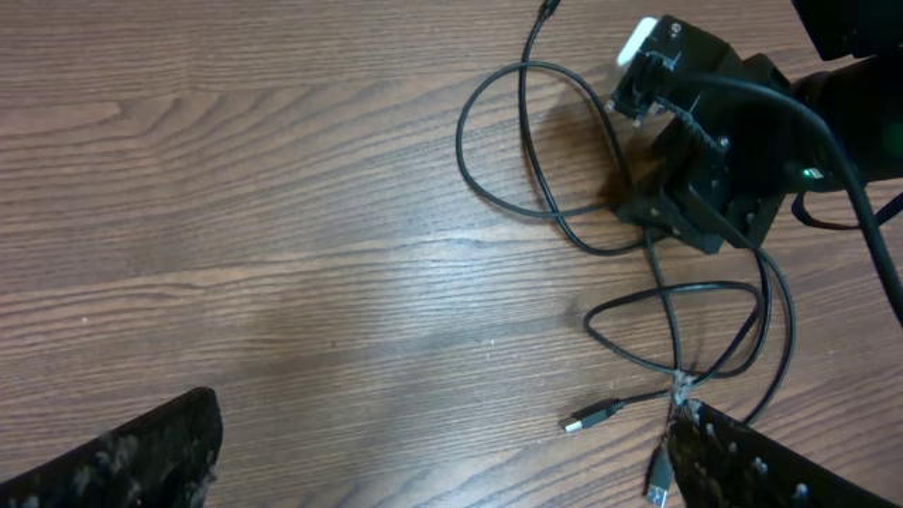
The gripper must shift which way to line up with the USB plug at (593, 415), left or right?
1. left
2. right
2. right
What is the forward (approach-axis) distance from the jaw tips to the USB plug at (593, 415)?
1. 43 mm
2. 88 mm
3. 181 mm
4. 21 mm
3. 181 mm
